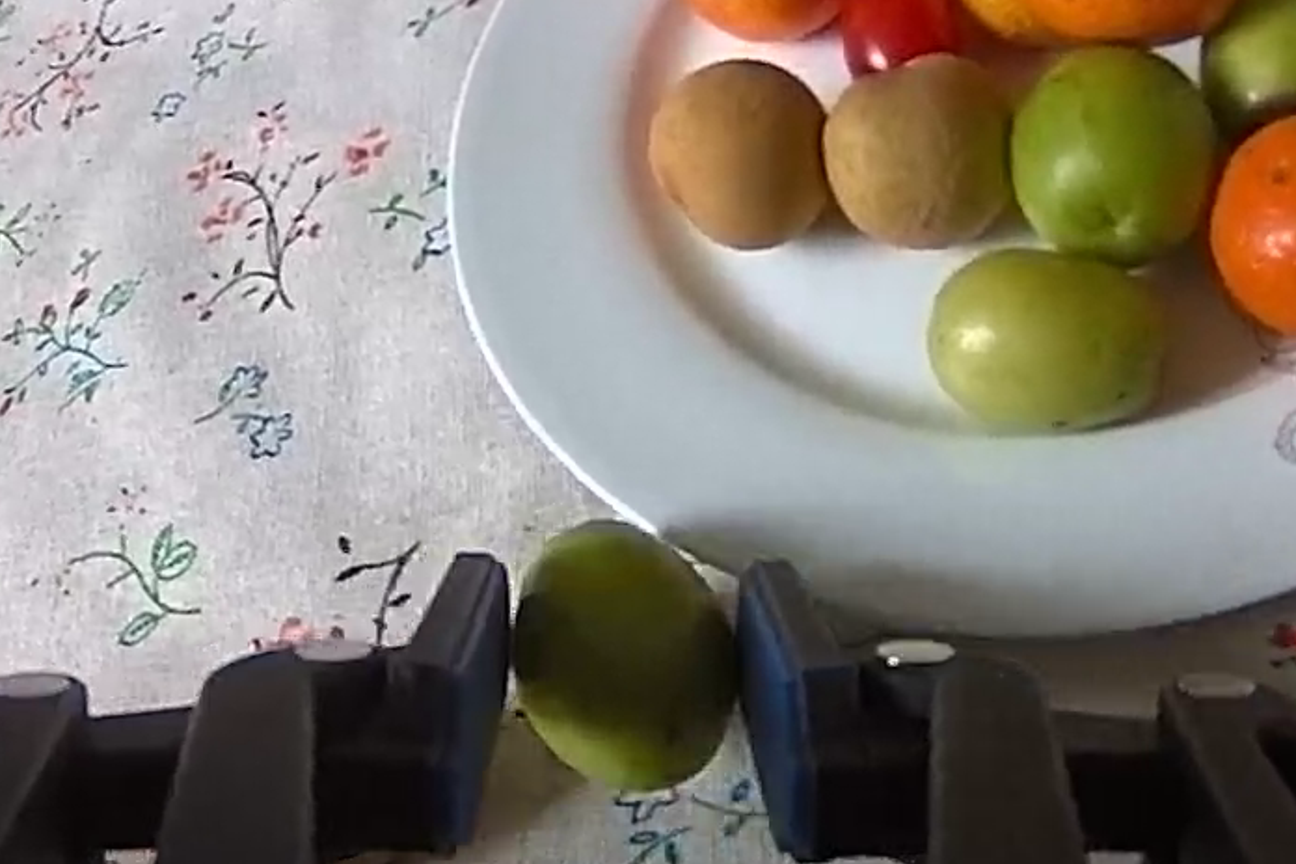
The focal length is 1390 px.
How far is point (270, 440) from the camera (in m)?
0.234
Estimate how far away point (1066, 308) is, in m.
0.167
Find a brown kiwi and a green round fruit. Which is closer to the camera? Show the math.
Brown kiwi: at (732, 144), depth ≈ 20.0 cm
Green round fruit: at (1032, 336), depth ≈ 16.8 cm
Compare the depths: 16.8 < 20.0
Answer: green round fruit
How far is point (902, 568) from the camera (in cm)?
16.7
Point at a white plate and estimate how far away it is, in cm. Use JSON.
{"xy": [743, 405], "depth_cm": 19.3}
